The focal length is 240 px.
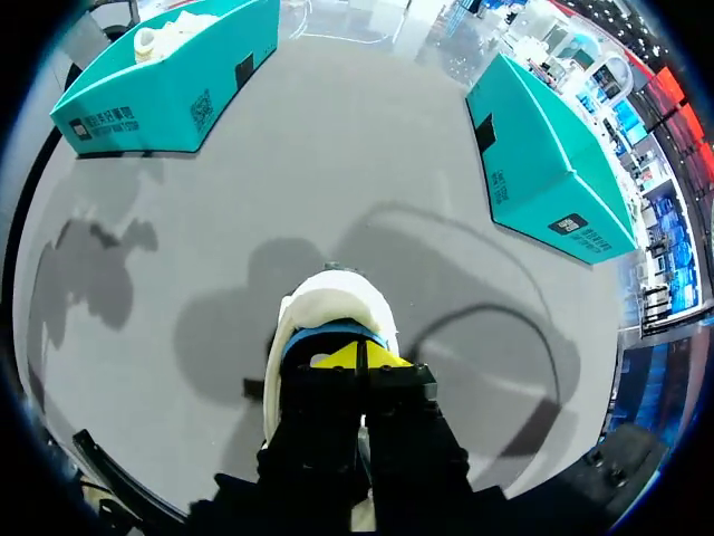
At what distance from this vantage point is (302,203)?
233 mm

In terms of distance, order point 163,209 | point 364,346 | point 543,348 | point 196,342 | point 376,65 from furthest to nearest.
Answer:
1. point 376,65
2. point 543,348
3. point 163,209
4. point 196,342
5. point 364,346

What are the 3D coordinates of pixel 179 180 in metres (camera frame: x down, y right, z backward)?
(-0.090, -0.215, -0.206)

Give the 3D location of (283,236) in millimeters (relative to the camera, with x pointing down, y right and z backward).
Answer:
(-20, -76, -220)

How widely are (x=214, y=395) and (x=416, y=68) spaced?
2.007 feet

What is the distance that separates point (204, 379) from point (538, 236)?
0.462 metres

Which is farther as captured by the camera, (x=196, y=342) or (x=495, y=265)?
(x=495, y=265)

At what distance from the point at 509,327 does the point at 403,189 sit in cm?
22.0

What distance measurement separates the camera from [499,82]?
0.257 metres

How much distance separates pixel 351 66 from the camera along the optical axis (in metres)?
0.321

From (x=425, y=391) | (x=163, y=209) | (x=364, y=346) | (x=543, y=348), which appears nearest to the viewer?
(x=425, y=391)

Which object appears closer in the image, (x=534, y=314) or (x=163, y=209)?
(x=163, y=209)

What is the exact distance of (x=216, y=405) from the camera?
15.9cm

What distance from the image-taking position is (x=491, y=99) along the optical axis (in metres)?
0.286

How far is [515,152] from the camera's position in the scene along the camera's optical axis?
0.790 ft

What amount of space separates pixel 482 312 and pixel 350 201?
19.6 cm

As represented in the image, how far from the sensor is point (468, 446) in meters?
0.195

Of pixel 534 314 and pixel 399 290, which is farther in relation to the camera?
pixel 534 314

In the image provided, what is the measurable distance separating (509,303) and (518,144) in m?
0.209

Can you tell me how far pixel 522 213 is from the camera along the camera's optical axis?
250mm

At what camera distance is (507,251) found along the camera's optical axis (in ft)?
0.920

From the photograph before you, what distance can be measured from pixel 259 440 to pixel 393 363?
0.608 ft

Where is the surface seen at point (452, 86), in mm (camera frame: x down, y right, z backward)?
(-357, 189, -375)
